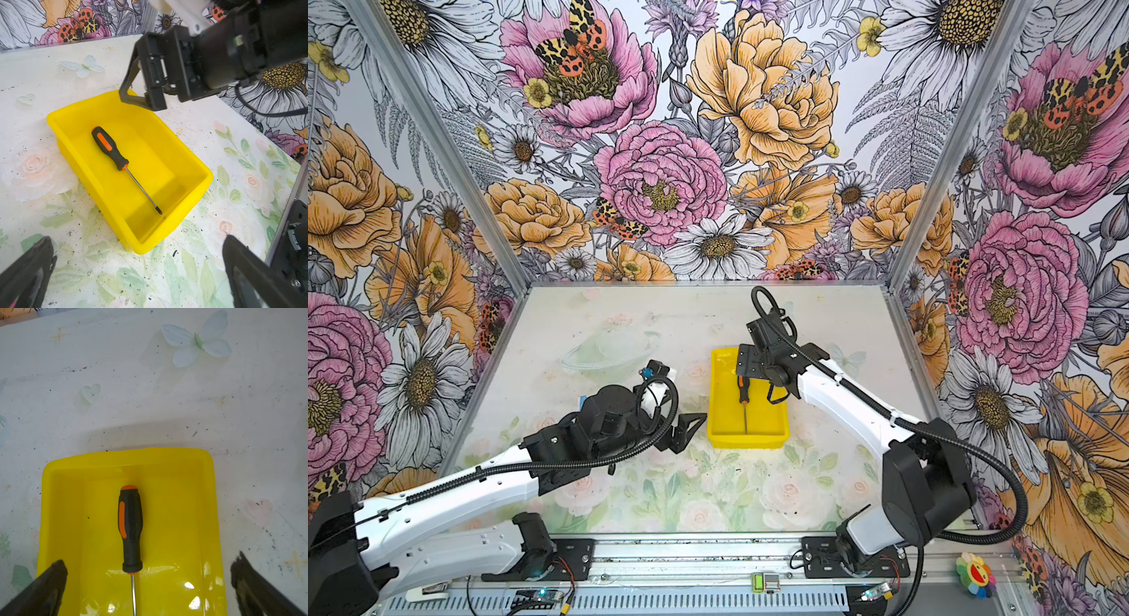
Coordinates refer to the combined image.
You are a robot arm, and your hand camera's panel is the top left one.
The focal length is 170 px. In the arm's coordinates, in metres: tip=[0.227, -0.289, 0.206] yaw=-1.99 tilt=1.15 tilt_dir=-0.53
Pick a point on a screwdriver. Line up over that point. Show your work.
Screwdriver: pixel (110, 147)
Going straight down, the gripper lands at: (104, 277)
Gap right in the image ≈ -0.013 m (as if seen from straight overhead; perspective puts the point's pixel right of the landing spot)
Gap up in the image ≈ 0.185 m
Image right, in the arm's axes = (cos(yaw), sin(yaw)) = (cos(-1.99), sin(-1.99)) = (-0.407, -0.913)
Image up, in the arm's axes = (-sin(yaw), cos(yaw)) = (0.913, -0.407)
Move = gap right · image right + gap up · image up = -0.013 · (-0.407, -0.913) + 0.185 · (0.913, -0.407) = (0.174, -0.063) m
New position = tip + move = (0.227, -0.289) + (0.174, -0.063) = (0.401, -0.352) m
Distance to move = √(0.174² + (-0.063)²) = 0.185 m
Lined up already (within 0.02 m)? 0.185 ≥ 0.02, so no
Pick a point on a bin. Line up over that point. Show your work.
Bin: pixel (164, 164)
Going straight down, the gripper lands at: (104, 277)
Gap right in the image ≈ 0.104 m
Gap up in the image ≈ 0.183 m
Image right, in the arm's axes = (cos(yaw), sin(yaw)) = (cos(-1.99), sin(-1.99)) = (-0.407, -0.913)
Image up, in the arm's axes = (-sin(yaw), cos(yaw)) = (0.913, -0.407)
Move = gap right · image right + gap up · image up = 0.104 · (-0.407, -0.913) + 0.183 · (0.913, -0.407) = (0.125, -0.169) m
New position = tip + move = (0.227, -0.289) + (0.125, -0.169) = (0.352, -0.458) m
Distance to move = √(0.125² + (-0.169)²) = 0.210 m
Lined up already (within 0.02 m)? 0.210 ≥ 0.02, so no
